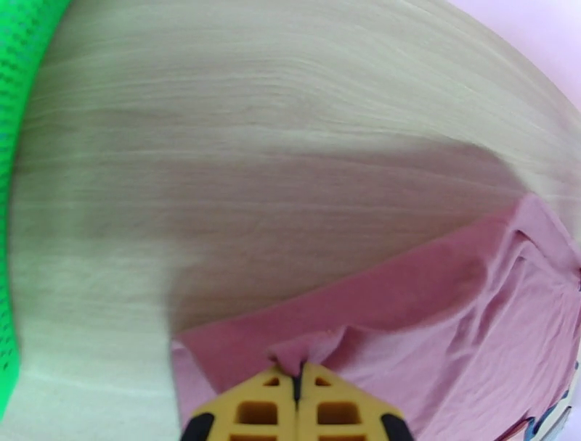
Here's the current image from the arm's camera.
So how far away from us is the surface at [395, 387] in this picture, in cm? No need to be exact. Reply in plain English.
The camera is separated from the surface at [395, 387] by 18 centimetres.

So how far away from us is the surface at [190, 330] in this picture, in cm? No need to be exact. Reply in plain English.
The camera is separated from the surface at [190, 330] by 15 centimetres.

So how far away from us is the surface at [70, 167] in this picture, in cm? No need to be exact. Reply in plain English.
The camera is separated from the surface at [70, 167] by 13 centimetres.

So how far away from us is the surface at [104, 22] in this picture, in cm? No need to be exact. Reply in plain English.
The camera is separated from the surface at [104, 22] by 13 centimetres.

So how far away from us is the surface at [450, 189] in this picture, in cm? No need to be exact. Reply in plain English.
The camera is separated from the surface at [450, 189] by 20 centimetres.

